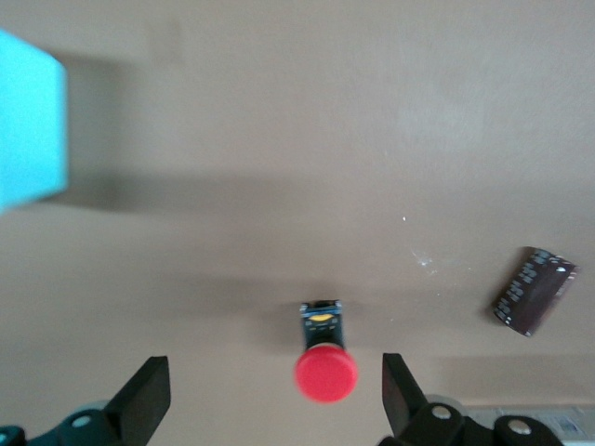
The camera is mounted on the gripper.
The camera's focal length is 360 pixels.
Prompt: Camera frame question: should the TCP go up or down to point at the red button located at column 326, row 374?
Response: down

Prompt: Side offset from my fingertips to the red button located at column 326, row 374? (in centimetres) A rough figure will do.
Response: 3 right

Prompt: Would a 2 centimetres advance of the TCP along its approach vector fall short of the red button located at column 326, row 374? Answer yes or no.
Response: yes

